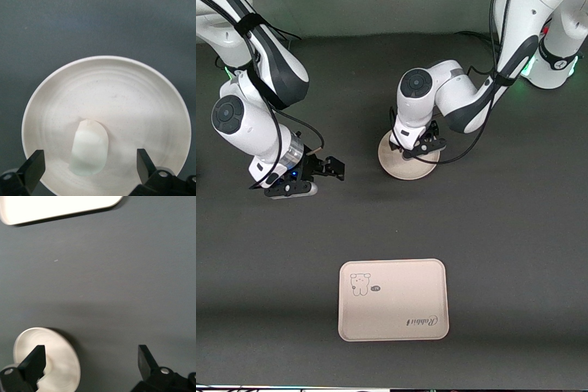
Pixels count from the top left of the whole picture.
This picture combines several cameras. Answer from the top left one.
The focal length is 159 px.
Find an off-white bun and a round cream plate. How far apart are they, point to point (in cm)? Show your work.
Off-white bun: at (90, 149), depth ≈ 18.8 cm
Round cream plate: at (112, 94), depth ≈ 19.6 cm
Difference in the image plane ≈ 7.1 cm
Depth difference = 19.6 - 18.8 = 0.8 cm
Distance = √(difference in the image plane² + depth difference²) = √(7.1² + 0.8²) = 7.1 cm
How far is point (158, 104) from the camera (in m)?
0.193
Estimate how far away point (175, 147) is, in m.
0.194
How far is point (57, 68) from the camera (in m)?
0.195
